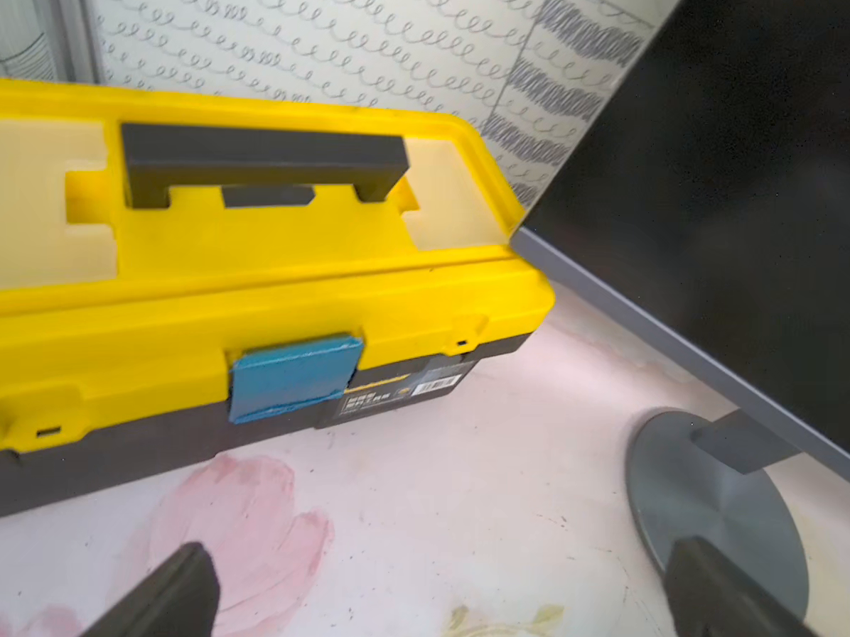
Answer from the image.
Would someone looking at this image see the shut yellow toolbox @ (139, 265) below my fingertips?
No.
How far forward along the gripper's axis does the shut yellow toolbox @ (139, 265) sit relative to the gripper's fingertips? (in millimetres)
128 millimetres.
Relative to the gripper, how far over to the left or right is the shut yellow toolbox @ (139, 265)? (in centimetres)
Left by 13.2 centimetres.
